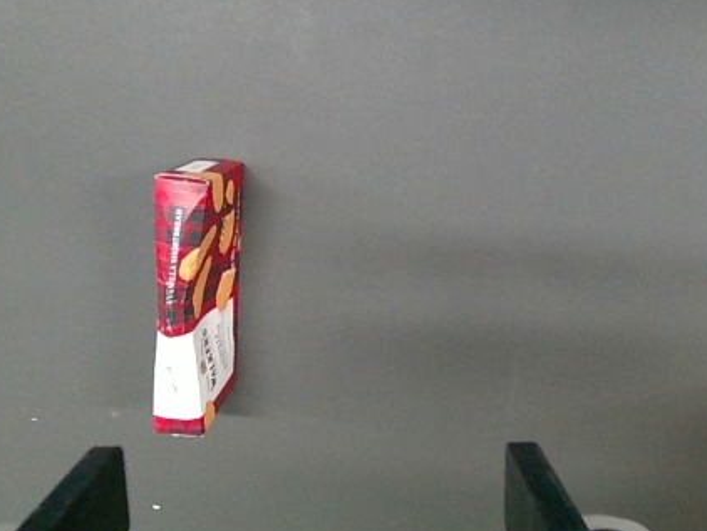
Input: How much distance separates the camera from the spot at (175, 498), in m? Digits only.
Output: 0.623
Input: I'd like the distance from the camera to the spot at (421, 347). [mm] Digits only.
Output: 576
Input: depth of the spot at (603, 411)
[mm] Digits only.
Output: 592
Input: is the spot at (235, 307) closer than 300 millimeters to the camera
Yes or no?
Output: no
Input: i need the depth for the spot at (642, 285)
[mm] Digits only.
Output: 554
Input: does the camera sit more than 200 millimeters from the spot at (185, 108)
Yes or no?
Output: yes
